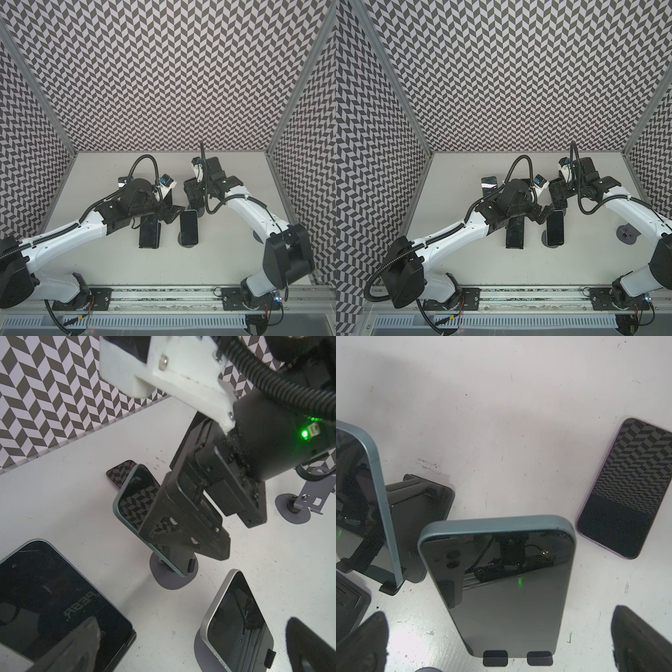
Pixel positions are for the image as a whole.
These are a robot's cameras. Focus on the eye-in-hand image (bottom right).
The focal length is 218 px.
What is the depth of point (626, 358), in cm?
29.3
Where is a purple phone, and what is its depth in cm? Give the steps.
Position in the image: (631, 490)
Edge pixels: (603, 547), (656, 427)
Size in pixels = √((656 - 603)² + (547 - 427)²) = 131 px
Actual size ≈ 15.0 cm
Depth = focal length · actual size / size in pixels = 218 · 15.0 / 131 = 25.0 cm
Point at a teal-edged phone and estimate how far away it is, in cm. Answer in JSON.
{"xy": [498, 593], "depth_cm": 12.0}
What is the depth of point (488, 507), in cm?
27.4
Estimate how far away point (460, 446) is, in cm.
29.8
